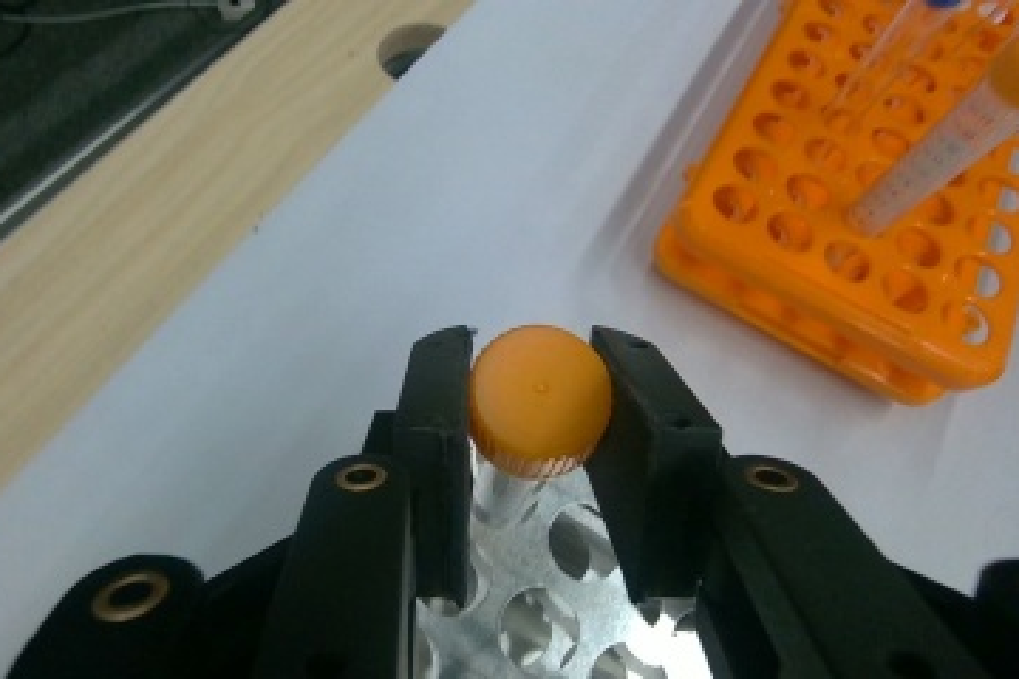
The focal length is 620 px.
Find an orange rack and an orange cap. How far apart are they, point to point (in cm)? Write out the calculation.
Orange rack: pixel (895, 304), depth ≈ 22.5 cm
Orange cap: pixel (542, 377), depth ≈ 9.0 cm
Offset in the image plane ≈ 14.8 cm
Depth offset = 22.5 - 9.0 = 13.5 cm
Straight-line distance = √(offset in the image plane² + depth offset²) = √(14.8² + 13.5²) = 20.0 cm
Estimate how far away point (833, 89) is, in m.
0.26
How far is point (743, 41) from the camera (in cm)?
33.5
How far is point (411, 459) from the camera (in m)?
0.08
